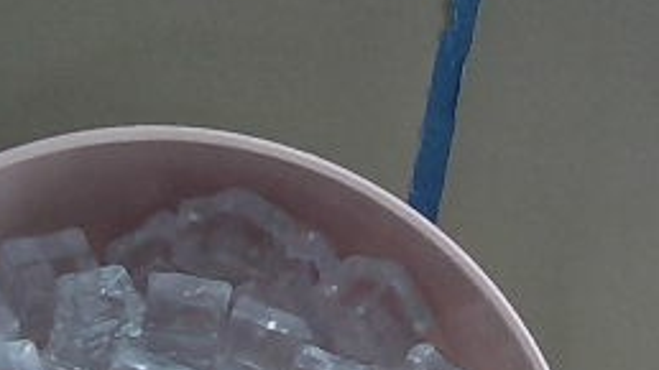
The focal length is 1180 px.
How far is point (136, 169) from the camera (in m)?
0.29
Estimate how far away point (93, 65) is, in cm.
36.8
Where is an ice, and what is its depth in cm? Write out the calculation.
Pixel: (31, 264)
Edges: (6, 300), (93, 256)
Span in the image = sqrt((93 - 6)**2 + (300 - 256)**2) = 97 px
Physical span ~ 2.5 cm
Depth = focal length * physical span / span in the image = 1180 * 2.5 / 97 = 30.4 cm
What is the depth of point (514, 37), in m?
0.37
